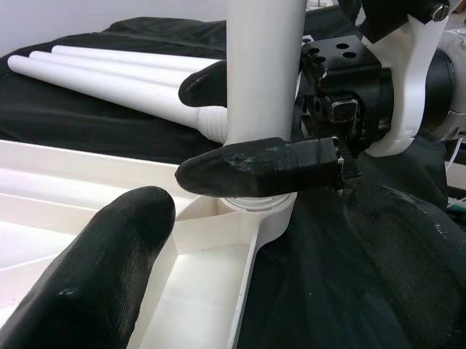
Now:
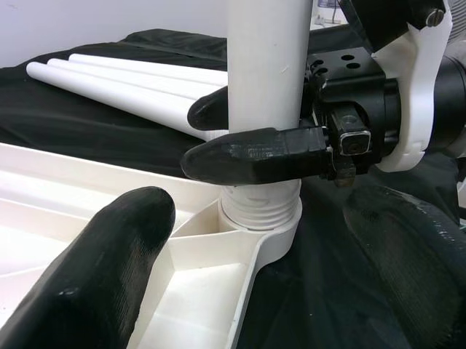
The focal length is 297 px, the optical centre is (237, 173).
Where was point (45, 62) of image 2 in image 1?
[27, 55]
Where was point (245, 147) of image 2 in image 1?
moved
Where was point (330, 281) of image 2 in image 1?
[327, 261]
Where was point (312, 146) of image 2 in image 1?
moved
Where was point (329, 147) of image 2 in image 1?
moved
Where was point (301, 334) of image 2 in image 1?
[300, 313]
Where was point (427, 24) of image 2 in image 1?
moved
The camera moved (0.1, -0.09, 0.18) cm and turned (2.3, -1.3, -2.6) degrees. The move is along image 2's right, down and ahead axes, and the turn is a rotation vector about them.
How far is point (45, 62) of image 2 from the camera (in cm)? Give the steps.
Same point in image 1: (27, 55)
Lens distortion: small
Without the rotation = (27, 55) rotated by (-2.3, 1.3, 2.6) degrees = (45, 61)
Parallax in y = 61 − 62 = -1 px, too small to triangulate
Depth ≈ 44.7 cm
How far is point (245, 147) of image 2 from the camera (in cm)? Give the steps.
Same point in image 1: it moved, so can't triangulate
Depth ≈ 12.7 cm
